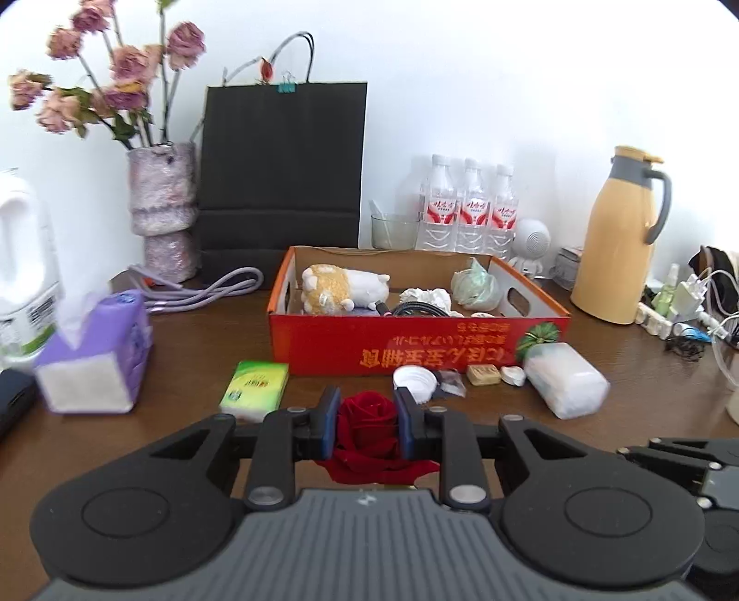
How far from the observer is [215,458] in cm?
7.1

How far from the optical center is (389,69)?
19.54 inches

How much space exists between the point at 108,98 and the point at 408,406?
515mm

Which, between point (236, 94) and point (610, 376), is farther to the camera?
point (236, 94)

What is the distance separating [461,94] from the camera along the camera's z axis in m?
0.524

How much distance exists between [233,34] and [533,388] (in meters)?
0.716

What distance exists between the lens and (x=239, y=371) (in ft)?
0.993

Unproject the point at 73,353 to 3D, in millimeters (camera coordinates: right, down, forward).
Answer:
(-255, 38, 216)

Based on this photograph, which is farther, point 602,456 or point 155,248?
point 155,248

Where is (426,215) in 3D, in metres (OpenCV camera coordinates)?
(0.100, -0.161, 0.571)

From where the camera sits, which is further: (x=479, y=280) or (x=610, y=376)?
(x=479, y=280)

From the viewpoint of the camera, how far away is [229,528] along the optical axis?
0.156 ft

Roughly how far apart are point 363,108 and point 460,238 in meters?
0.283

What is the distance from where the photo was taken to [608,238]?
47.3 cm

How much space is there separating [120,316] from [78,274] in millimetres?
528

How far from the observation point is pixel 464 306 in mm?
493

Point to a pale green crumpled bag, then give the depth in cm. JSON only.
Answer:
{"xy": [475, 288], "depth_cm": 47.9}

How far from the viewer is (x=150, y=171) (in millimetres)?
424
